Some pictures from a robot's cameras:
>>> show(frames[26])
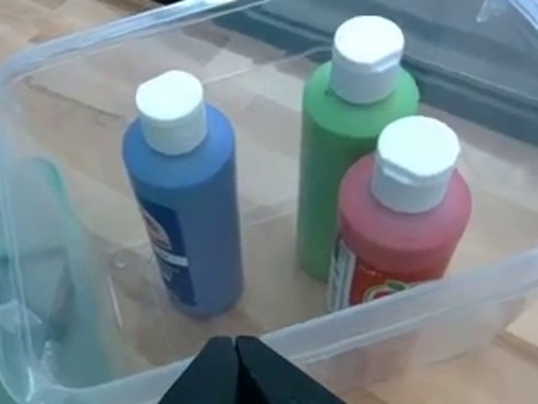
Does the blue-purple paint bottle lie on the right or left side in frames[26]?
Left
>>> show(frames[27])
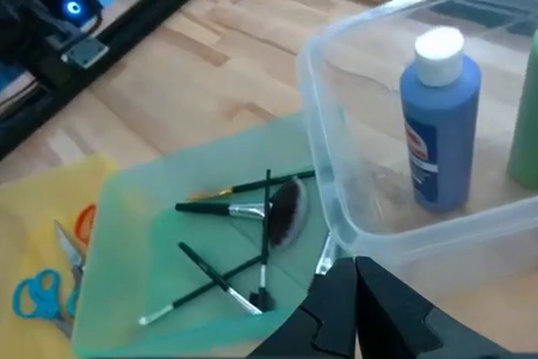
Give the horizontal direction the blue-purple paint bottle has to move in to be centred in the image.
Left
